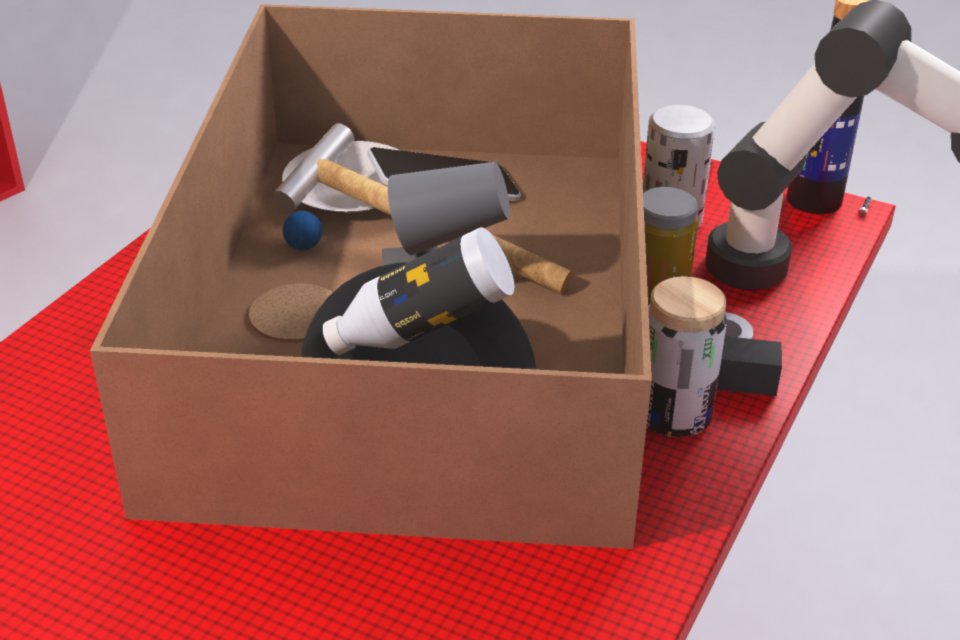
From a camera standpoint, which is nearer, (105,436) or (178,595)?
(178,595)

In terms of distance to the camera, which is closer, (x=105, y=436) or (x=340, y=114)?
(x=105, y=436)

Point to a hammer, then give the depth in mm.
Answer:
(377, 197), 1335 mm

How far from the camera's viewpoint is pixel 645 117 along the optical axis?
3112 mm

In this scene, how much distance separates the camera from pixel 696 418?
1122mm

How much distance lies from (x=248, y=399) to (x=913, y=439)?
60.95 inches

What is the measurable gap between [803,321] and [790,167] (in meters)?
0.15

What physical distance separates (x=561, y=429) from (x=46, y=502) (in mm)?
425

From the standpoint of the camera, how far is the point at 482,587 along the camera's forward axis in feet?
3.29

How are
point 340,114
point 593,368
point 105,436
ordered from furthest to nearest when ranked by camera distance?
point 340,114 > point 593,368 > point 105,436

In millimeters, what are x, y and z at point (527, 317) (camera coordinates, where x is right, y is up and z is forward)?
(45, 2, 1268)

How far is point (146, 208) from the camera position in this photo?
2779mm

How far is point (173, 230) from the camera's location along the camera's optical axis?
1.13 meters

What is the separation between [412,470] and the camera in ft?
3.29

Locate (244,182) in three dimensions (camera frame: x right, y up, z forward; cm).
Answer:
(-24.3, 14.2, 137.7)

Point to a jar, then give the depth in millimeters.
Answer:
(684, 354), 1077 millimeters

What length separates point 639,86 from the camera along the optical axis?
3.24 metres

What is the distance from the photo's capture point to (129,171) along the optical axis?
2.90 m

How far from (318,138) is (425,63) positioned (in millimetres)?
159
